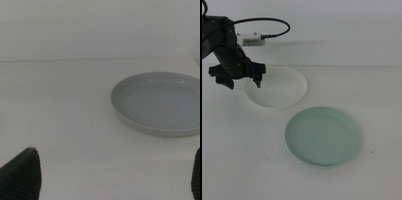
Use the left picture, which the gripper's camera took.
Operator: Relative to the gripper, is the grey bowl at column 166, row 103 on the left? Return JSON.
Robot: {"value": false}
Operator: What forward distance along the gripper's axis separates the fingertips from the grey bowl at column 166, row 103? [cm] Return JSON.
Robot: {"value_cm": 31.0}
